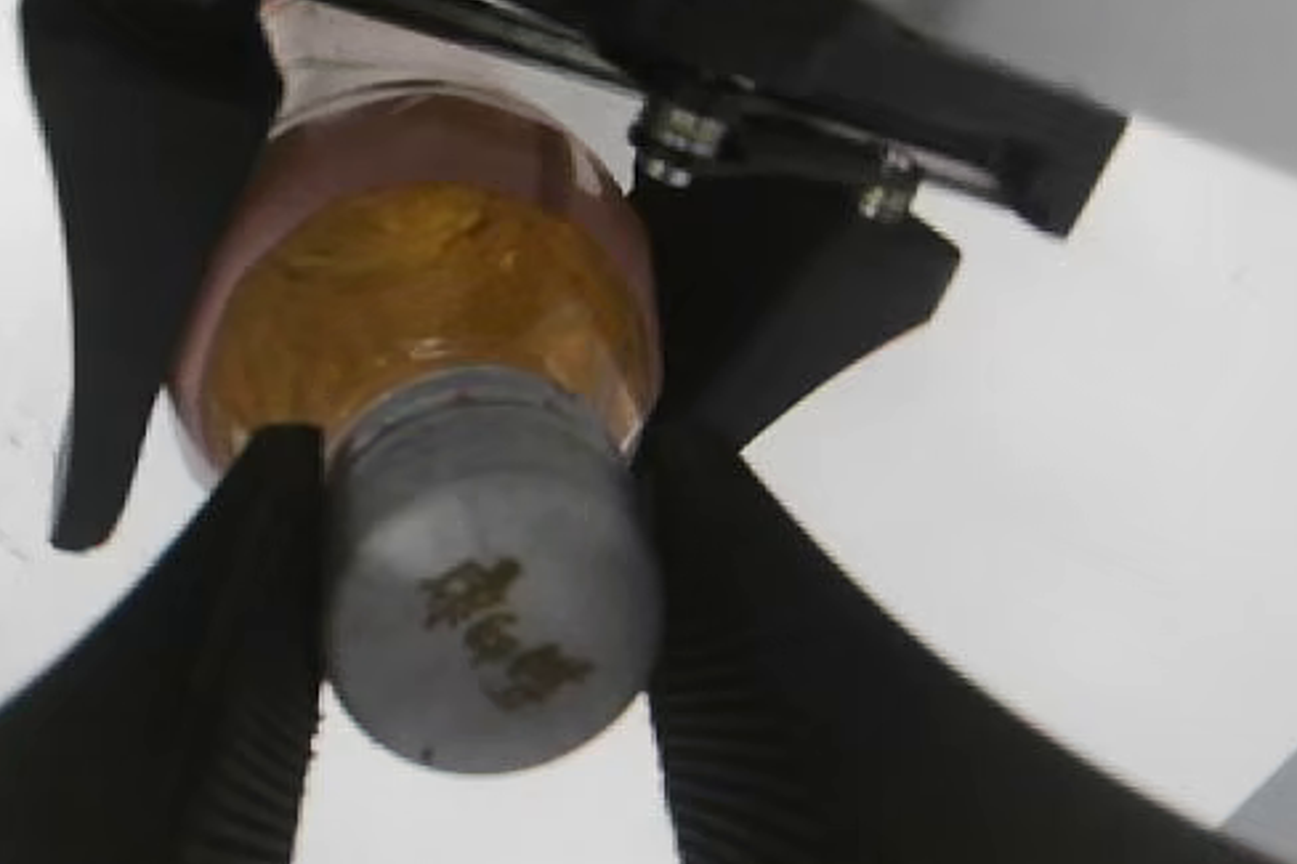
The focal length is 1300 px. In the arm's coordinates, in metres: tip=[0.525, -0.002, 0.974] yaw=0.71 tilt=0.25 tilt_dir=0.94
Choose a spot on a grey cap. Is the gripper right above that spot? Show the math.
Grey cap: pixel (487, 602)
Spot straight below the gripper: (493, 532)
Gap right in the image ≈ -0.006 m
Gap up in the image ≈ 0.007 m, ignoring height (the point only appears below the landing spot because of the viewpoint)
Image right, in the arm's axes = (cos(yaw), sin(yaw)) = (cos(0.71), sin(0.71)) = (0.758, 0.652)
Image up, in the arm's axes = (-sin(yaw), cos(yaw)) = (-0.652, 0.758)
Move = gap right * image right + gap up * image up = -0.006 * (0.758, 0.652) + 0.007 * (-0.652, 0.758) = (-0.009, 0.001) m
New position = tip + move = (0.525, -0.002) + (-0.009, 0.001) = (0.516, -0.001) m
Length of the move = sqrt((-0.009)^2 + 0.001^2) = 0.009 m
Lined up (within 0.02 m)? 0.009 < 0.02, so yes
